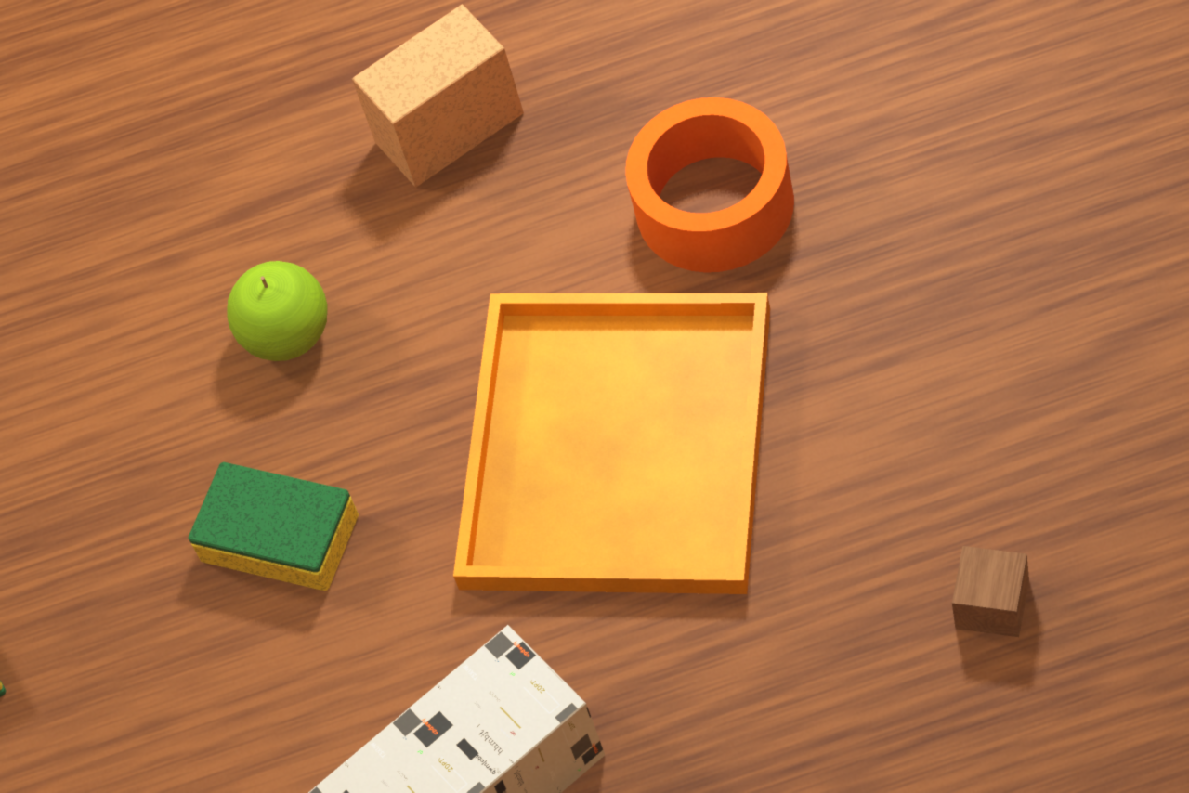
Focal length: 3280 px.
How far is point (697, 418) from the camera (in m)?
2.044
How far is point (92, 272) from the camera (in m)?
2.178
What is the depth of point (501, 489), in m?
2.040
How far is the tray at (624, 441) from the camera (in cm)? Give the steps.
Actual size ≈ 18.1 cm
Opposite edges: (471, 439), (759, 444)
Apparent size = √((759 - 471)² + (444 - 439)²) = 288 px
Depth = focal length · actual size / apparent size = 3280 · 18.1 / 288 = 206.1 cm
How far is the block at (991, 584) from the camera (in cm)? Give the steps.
Actual size ≈ 4.9 cm
Opposite edges: (985, 631), (996, 549)
Apparent size = √((996 - 985)² + (631 - 549)²) = 83 px
Depth = focal length · actual size / apparent size = 3280 · 4.9 / 83 = 193.6 cm
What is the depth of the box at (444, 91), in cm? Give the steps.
Actual size ≈ 11.0 cm
Opposite edges: (374, 139), (505, 50)
Apparent size = √((505 - 374)² + (139 - 50)²) = 158 px
Depth = focal length · actual size / apparent size = 3280 · 11.0 / 158 = 228.4 cm
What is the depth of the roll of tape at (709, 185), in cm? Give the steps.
Actual size ≈ 11.4 cm
Opposite edges: (693, 99), (725, 270)
Apparent size = √((725 - 693)² + (270 - 99)²) = 174 px
Depth = focal length · actual size / apparent size = 3280 · 11.4 / 174 = 214.9 cm
